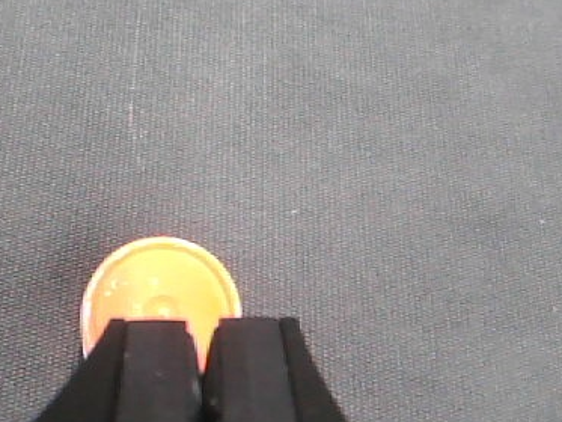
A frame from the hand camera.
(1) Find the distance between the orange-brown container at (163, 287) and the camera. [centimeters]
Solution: 22.1
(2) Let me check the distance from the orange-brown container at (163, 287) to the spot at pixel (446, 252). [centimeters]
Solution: 14.3
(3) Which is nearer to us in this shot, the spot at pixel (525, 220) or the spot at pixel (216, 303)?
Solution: spot at pixel (216, 303)
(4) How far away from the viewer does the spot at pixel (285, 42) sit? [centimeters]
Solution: 33.5
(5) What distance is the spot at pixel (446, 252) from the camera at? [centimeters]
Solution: 32.1
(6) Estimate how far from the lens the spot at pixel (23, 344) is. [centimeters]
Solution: 27.1
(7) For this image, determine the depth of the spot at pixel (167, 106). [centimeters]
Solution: 31.3
